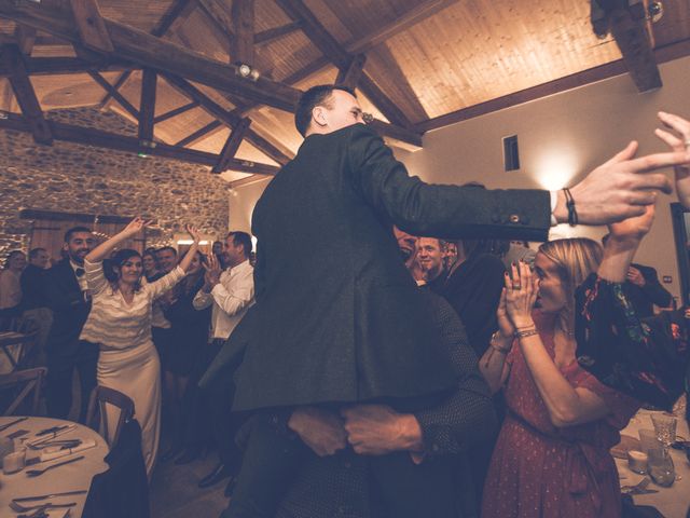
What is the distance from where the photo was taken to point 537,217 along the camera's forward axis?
0.65m

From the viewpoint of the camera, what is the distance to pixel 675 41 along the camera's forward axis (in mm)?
4668

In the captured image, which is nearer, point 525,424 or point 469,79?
point 525,424

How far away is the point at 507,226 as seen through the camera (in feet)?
2.13

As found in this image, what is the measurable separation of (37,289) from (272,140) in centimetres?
633

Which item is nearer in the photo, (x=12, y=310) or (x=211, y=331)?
(x=211, y=331)

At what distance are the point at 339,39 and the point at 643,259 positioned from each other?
528 cm

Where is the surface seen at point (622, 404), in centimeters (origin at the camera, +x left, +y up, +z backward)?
(-80, -42, -113)

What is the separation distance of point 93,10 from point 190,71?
3.53 feet

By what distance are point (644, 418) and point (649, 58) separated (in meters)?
4.15

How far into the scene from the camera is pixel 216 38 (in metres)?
6.93

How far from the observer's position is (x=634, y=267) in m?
2.84

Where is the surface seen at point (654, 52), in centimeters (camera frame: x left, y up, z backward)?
(-382, 254, -482)

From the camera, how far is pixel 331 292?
74 cm

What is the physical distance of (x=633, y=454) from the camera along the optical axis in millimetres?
1327

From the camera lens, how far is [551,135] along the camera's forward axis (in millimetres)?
5723

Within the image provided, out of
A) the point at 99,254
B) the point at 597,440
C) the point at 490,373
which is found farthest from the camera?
the point at 99,254

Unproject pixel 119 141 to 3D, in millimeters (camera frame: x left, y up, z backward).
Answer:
(4067, 2106, -7051)

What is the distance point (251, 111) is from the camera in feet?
26.5

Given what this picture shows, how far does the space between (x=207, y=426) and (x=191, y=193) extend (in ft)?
27.6

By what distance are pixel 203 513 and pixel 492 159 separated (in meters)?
6.01

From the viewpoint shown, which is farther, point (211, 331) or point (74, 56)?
point (74, 56)

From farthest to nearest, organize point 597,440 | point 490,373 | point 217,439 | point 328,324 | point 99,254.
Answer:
point 217,439 > point 99,254 > point 490,373 > point 597,440 > point 328,324
